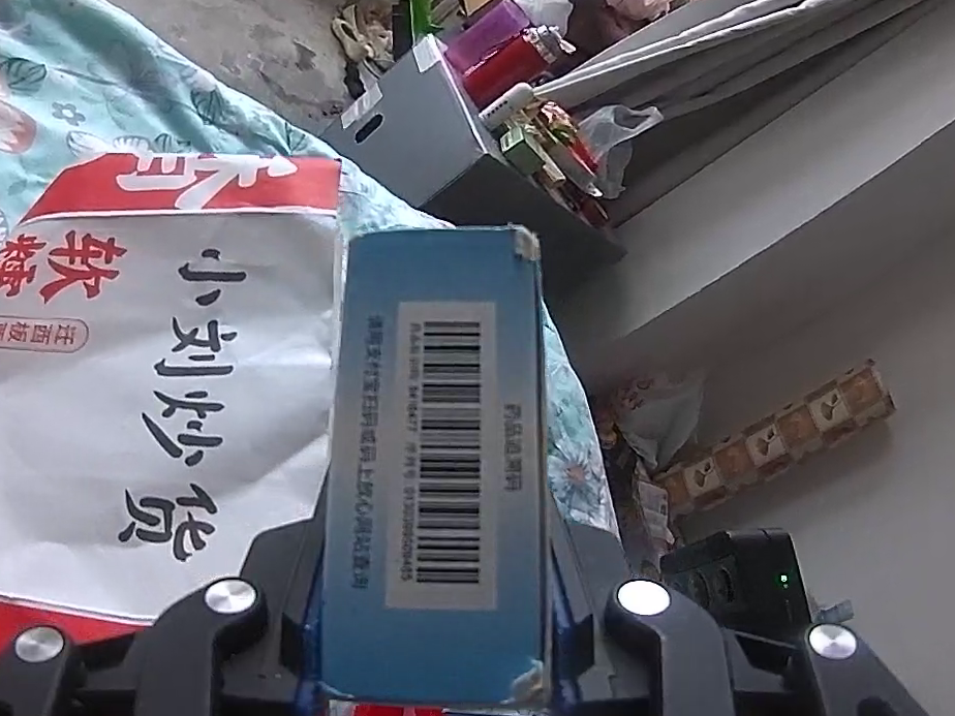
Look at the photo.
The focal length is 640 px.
Q: What gripper opening do I need for the light blue box at (x=433, y=576)? In cm, please. Answer in a sentence.
A: The real width of the light blue box at (x=433, y=576) is roughly 2.9 cm.
Q: How far away does the light blue box at (x=433, y=576) sit from the point where this was shot? In cm, please. Answer in a sentence.
A: Judging by eye, the light blue box at (x=433, y=576) is 7.7 cm from the camera.
